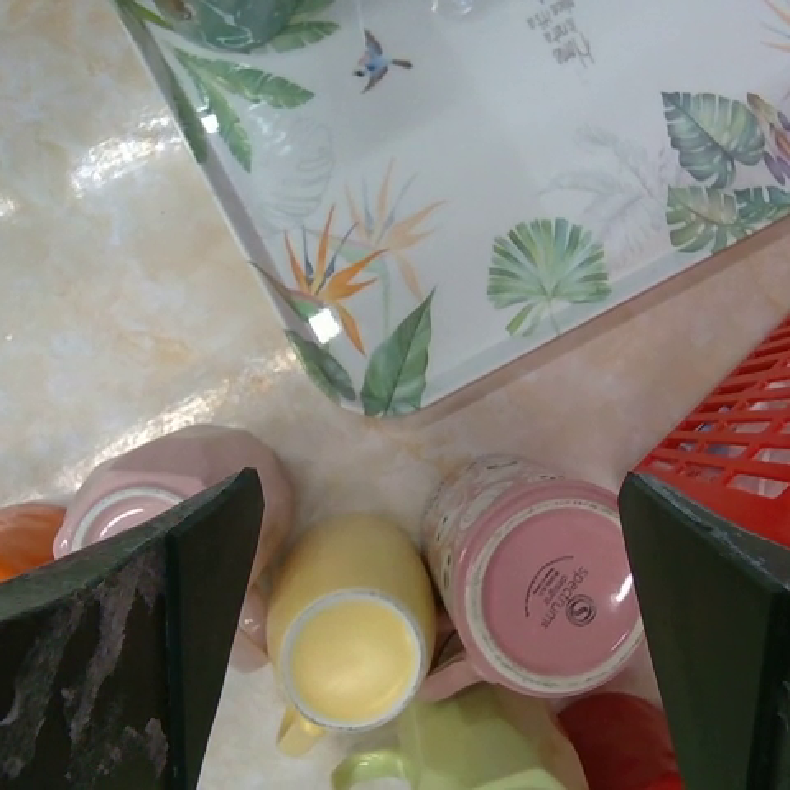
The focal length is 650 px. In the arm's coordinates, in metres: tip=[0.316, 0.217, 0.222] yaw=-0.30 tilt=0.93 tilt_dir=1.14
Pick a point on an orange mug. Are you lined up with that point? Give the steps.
Orange mug: at (2, 543)
Spot straight below the gripper: (377, 452)
Gap right in the image ≈ -0.158 m
Gap up in the image ≈ -0.035 m
Image right, in the arm's axes = (cos(yaw), sin(yaw)) = (cos(-0.30), sin(-0.30)) = (0.955, -0.296)
Image up, in the arm's axes = (-sin(yaw), cos(yaw)) = (0.296, 0.955)
Move = gap right * image right + gap up * image up = -0.158 * (0.955, -0.296) + (-0.035) * (0.296, 0.955) = (-0.161, 0.013) m
Target = tip + move = (0.316, 0.217) + (-0.161, 0.013) = (0.155, 0.230) m
Distance to move = sqrt((-0.161)^2 + 0.013^2) = 0.162 m
Lined up (within 0.02 m)? 0.162 >= 0.02, so no
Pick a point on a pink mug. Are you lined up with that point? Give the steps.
Pink mug: at (525, 547)
Spot straight below the gripper: (377, 452)
Gap right in the image ≈ 0.047 m
Gap up in the image ≈ -0.031 m
Image right, in the arm's axes = (cos(yaw), sin(yaw)) = (cos(-0.30), sin(-0.30)) = (0.955, -0.296)
Image up, in the arm's axes = (-sin(yaw), cos(yaw)) = (0.296, 0.955)
Move = gap right * image right + gap up * image up = 0.047 * (0.955, -0.296) + (-0.031) * (0.296, 0.955) = (0.036, -0.044) m
Target = tip + move = (0.316, 0.217) + (0.036, -0.044) = (0.352, 0.173) m
Distance to move = sqrt(0.036^2 + (-0.044)^2) = 0.057 m
Lined up (within 0.02 m)? 0.057 >= 0.02, so no
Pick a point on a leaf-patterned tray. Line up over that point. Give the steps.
Leaf-patterned tray: at (445, 190)
Spot straight below the gripper: (377, 452)
Gap right in the image ≈ 0.033 m
Gap up in the image ≈ 0.143 m
Image right, in the arm's axes = (cos(yaw), sin(yaw)) = (cos(-0.30), sin(-0.30)) = (0.955, -0.296)
Image up, in the arm's axes = (-sin(yaw), cos(yaw)) = (0.296, 0.955)
Move = gap right * image right + gap up * image up = 0.033 * (0.955, -0.296) + 0.143 * (0.296, 0.955) = (0.074, 0.127) m
Target = tip + move = (0.316, 0.217) + (0.074, 0.127) = (0.390, 0.344) m
Distance to move = sqrt(0.074^2 + 0.127^2) = 0.147 m
Already lined up (within 0.02 m)? 0.147 >= 0.02, so no
